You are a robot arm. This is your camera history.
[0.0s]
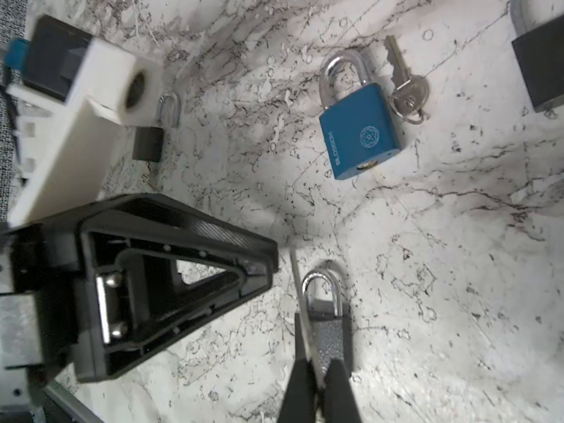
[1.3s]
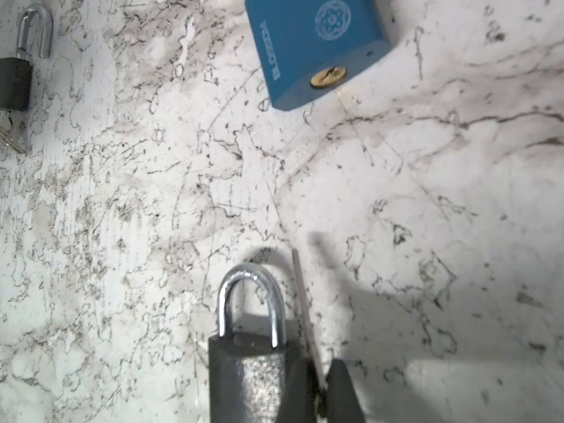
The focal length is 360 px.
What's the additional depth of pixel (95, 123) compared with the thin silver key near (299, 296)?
0.070 m
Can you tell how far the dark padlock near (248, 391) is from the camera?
0.113 m
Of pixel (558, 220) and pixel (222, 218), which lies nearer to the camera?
Pixel (558, 220)
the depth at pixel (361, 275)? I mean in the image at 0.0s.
0.188 m
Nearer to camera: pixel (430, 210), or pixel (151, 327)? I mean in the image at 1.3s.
Pixel (430, 210)
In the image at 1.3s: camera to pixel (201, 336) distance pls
0.143 m
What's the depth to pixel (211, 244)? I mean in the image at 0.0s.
0.177 m
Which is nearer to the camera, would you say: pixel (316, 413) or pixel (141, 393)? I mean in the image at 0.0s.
Pixel (316, 413)
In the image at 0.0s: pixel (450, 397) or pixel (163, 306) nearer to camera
Pixel (450, 397)
